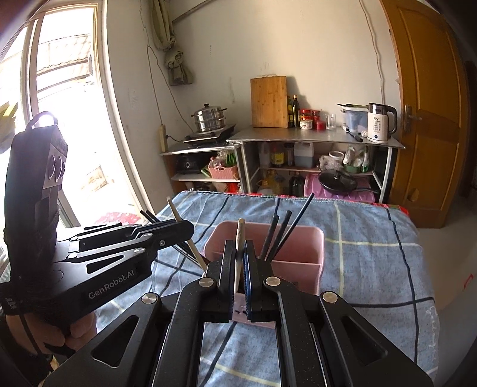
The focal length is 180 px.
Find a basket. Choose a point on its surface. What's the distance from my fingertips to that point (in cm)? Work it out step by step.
Where the fingertips would meet: at (238, 250), depth ≈ 12.9 cm
Basket: at (219, 172), depth ≈ 137.1 cm
Forward = object depth - fingertip depth = 137.1 - 12.9 = 124.2 cm
Right of the fingertips ≈ -13.4 cm
Down from the fingertips ≈ -24.1 cm
Distance = sqrt(forward^2 + right^2 + down^2) = sqrt(124.2^2 + (-13.4)^2 + (-24.1)^2) = 127.2 cm
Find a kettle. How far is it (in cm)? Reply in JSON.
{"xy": [380, 132], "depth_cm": 78.6}
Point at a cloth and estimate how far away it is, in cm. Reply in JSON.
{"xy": [371, 247], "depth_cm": 31.5}
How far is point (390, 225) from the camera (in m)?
0.343
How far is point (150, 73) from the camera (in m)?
1.160
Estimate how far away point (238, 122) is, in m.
1.578
